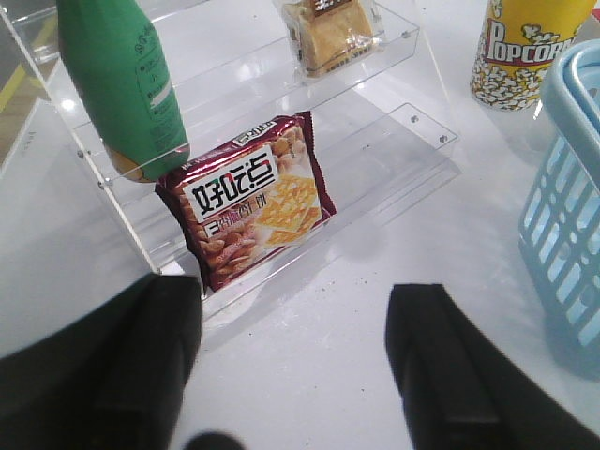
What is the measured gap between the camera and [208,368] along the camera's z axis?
15.22 inches

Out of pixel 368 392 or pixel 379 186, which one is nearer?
pixel 368 392

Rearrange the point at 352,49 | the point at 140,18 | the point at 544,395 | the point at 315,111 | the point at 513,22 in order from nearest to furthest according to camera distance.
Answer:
the point at 544,395, the point at 140,18, the point at 352,49, the point at 513,22, the point at 315,111

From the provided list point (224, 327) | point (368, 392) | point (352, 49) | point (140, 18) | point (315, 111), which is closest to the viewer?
point (140, 18)

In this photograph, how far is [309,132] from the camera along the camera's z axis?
404 millimetres

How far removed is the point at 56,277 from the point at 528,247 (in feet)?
1.48

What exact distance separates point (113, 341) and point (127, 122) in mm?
279

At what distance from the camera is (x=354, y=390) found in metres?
0.37

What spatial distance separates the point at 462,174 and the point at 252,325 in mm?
285

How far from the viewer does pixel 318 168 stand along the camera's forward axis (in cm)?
42.6

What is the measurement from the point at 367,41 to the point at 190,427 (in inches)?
14.87

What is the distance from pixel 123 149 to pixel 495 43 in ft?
1.38

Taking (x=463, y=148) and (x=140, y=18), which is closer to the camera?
(x=140, y=18)

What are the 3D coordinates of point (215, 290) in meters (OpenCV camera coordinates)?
(-0.076, 0.076, 0.408)

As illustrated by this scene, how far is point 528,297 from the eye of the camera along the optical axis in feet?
1.37

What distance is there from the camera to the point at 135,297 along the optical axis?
3.92 inches

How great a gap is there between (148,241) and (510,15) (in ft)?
1.47

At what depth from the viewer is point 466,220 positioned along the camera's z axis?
47.5cm

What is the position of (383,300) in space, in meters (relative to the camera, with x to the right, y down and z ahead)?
(0.076, 0.088, 0.421)

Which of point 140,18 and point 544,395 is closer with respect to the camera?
point 544,395

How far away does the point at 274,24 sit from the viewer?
0.73 m

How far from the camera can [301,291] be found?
0.43m

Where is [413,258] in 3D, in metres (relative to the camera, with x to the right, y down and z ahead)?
(0.110, 0.053, 0.449)
